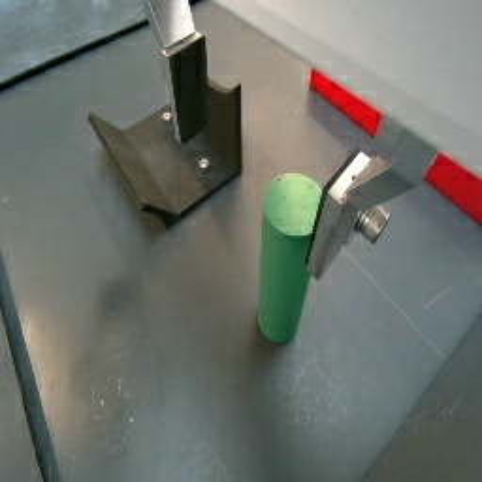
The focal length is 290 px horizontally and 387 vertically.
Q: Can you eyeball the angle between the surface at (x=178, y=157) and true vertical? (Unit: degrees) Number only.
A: 89
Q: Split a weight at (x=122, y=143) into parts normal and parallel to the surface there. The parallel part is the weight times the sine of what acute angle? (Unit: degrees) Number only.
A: 49
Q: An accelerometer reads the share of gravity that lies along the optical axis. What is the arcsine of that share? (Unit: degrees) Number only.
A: 54
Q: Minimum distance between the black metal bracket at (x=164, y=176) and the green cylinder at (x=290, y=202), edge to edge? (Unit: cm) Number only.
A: 10.0
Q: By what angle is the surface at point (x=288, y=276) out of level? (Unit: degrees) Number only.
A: 90
